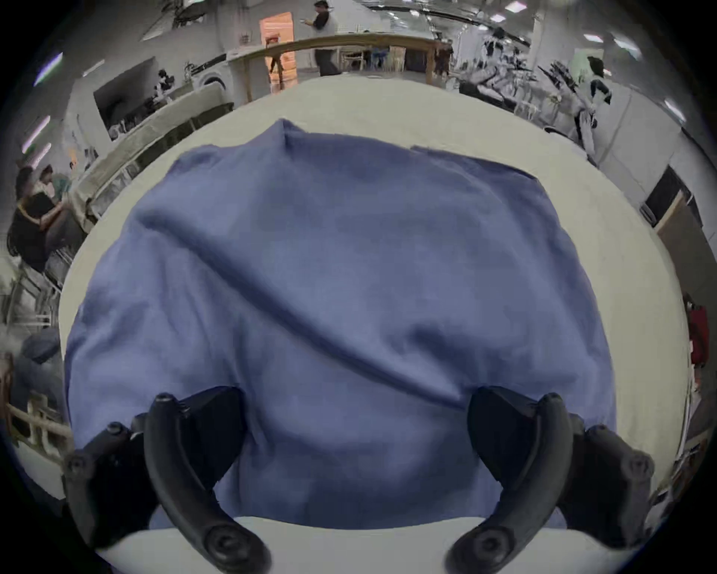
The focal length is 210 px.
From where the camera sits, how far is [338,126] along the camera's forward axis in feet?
0.69

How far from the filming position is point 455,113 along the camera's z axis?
275mm

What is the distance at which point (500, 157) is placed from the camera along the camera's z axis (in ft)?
0.60

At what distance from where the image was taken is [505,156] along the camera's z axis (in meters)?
0.19

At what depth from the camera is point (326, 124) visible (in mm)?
213

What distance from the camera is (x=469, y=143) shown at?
193mm

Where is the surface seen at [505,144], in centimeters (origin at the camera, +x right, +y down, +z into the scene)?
(21.1, -20.5, 21.1)

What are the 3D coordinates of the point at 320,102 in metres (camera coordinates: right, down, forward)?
(-0.071, -0.348, 0.295)

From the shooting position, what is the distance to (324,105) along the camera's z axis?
0.908 feet

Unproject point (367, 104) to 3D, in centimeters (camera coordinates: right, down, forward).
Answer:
(1.4, -31.0, 27.2)

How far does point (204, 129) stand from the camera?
0.30 metres

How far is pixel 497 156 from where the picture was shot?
7.19 inches
